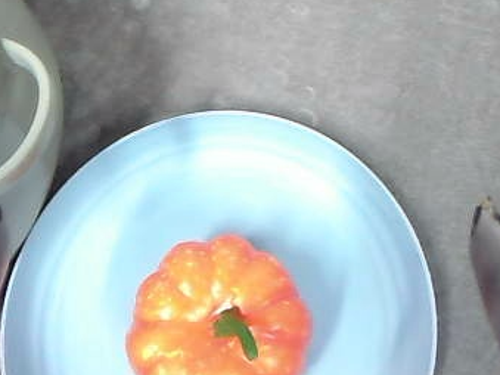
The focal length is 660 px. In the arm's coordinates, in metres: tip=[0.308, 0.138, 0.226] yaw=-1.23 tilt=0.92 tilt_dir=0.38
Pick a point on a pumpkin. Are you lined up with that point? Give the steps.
Pumpkin: at (217, 321)
Going straight down, the gripper lands at: (256, 357)
Gap right in the picture ≈ -0.016 m
Gap up in the picture ≈ 0.016 m
Picture right, in the arm's axes = (cos(yaw), sin(yaw)) = (cos(-1.23), sin(-1.23)) = (0.334, -0.942)
Picture up, in the arm's axes = (-sin(yaw), cos(yaw)) = (0.942, 0.334)
Move = gap right × picture right + gap up × picture up = -0.016 × (0.334, -0.942) + 0.016 × (0.942, 0.334) = (0.010, 0.020) m
Goal = tip + move = (0.308, 0.138) + (0.010, 0.020) = (0.318, 0.158) m
Distance to move = √(0.010² + 0.020²) = 0.022 m
Lined up (within 0.02 m)? 0.022 ≥ 0.02, so no
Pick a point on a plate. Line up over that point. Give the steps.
Plate: at (348, 216)
Going straight down, the gripper lands at: (256, 357)
Gap right in the picture ≈ 0.047 m
Gap up in the picture ≈ 0.078 m
Picture right, in the arm's axes = (cos(yaw), sin(yaw)) = (cos(-1.23), sin(-1.23)) = (0.334, -0.942)
Picture up, in the arm's axes = (-sin(yaw), cos(yaw)) = (0.942, 0.334)
Move = gap right × picture right + gap up × picture up = 0.047 × (0.334, -0.942) + 0.078 × (0.942, 0.334) = (0.089, -0.018) m
Goal = tip + move = (0.308, 0.138) + (0.089, -0.018) = (0.397, 0.120) m
Distance to move = √(0.089² + (-0.018)²) = 0.091 m
Lined up before moving (within 0.02 m)? 0.091 ≥ 0.02, so no
